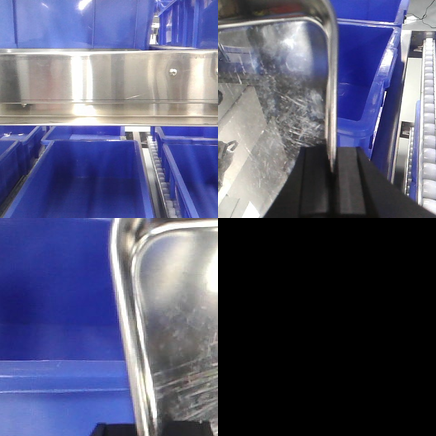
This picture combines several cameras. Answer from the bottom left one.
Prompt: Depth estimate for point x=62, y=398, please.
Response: ~31 cm

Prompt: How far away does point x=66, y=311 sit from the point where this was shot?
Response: ~61 cm

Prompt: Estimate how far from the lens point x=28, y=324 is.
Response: ~61 cm

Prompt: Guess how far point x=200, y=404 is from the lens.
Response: ~15 cm

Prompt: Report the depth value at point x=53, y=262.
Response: ~55 cm

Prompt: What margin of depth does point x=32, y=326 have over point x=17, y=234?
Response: ~9 cm

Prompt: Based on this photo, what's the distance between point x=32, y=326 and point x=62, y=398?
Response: ~31 cm

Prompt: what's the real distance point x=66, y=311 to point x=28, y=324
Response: ~6 cm

